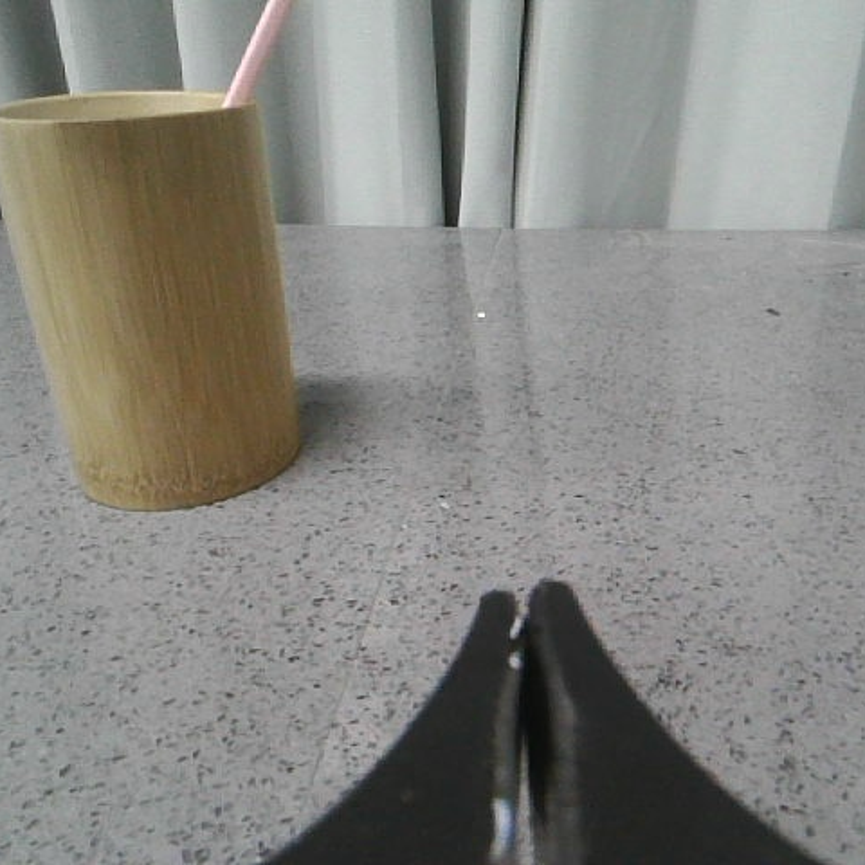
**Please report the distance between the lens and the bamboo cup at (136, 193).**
I'd say 257 millimetres.

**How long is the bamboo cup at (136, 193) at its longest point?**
It's 146 millimetres long.

